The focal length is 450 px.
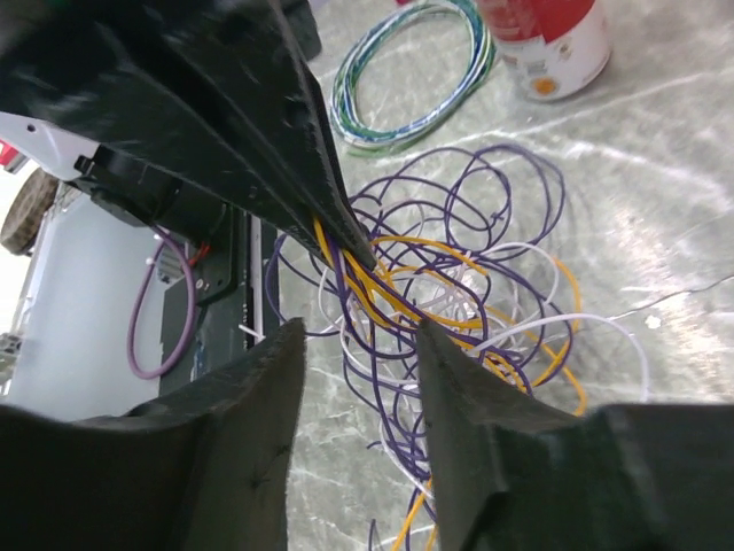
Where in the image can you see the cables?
(447, 288)

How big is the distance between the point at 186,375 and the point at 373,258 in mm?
319

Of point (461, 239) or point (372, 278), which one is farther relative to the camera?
point (461, 239)

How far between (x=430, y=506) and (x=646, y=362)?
140 millimetres

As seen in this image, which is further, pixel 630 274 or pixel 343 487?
pixel 343 487

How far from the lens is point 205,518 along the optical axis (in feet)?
0.224

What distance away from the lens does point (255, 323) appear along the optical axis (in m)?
0.407

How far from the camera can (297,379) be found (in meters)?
0.132

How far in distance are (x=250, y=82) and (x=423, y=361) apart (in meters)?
0.086

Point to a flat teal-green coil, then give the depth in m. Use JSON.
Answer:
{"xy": [413, 80], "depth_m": 0.408}

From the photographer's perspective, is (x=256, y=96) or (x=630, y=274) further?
(x=630, y=274)

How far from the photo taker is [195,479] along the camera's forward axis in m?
0.062

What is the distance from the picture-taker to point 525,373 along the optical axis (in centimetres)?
25.1

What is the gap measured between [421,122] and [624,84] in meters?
0.146

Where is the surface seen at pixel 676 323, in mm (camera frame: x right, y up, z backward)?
(149, -25, -222)

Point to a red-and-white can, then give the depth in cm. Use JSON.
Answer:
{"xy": [551, 39], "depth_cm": 26.7}

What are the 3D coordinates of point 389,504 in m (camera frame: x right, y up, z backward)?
(0.008, -0.139, -0.269)

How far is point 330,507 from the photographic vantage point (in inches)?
11.42

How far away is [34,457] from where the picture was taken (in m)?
0.038

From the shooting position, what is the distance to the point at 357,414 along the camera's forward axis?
30.6cm
